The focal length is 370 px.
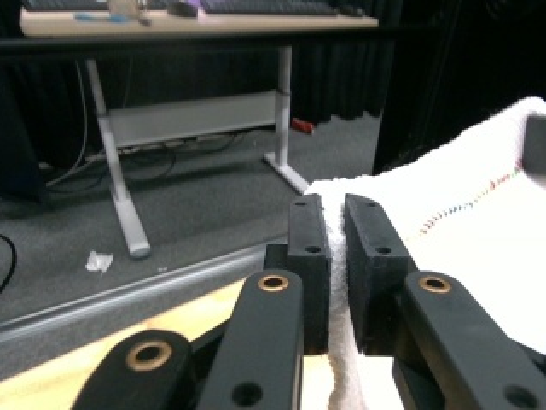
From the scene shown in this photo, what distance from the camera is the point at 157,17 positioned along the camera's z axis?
3.327 feet

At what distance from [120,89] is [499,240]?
5.636 ft

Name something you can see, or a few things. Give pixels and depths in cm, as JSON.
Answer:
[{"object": "cloth", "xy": [480, 240], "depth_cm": 11.7}]

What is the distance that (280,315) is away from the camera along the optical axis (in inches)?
2.47

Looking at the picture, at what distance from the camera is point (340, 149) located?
2082 mm

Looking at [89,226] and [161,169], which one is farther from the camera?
[161,169]

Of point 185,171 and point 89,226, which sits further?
point 185,171

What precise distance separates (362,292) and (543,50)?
1338 millimetres

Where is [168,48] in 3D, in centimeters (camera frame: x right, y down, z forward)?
(-23.9, -35.8, 86.2)

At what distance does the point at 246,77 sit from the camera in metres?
1.882

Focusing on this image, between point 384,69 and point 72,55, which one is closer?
point 72,55

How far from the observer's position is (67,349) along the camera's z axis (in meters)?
1.019

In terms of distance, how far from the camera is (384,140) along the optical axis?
1443mm

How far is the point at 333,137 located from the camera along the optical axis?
2.208m

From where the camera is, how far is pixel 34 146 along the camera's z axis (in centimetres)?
166.6

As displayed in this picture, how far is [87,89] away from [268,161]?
2.760 ft

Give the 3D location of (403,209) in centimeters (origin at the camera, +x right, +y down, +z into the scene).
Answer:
(4.1, 0.1, 11.4)

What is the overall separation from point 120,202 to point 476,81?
1.402 metres
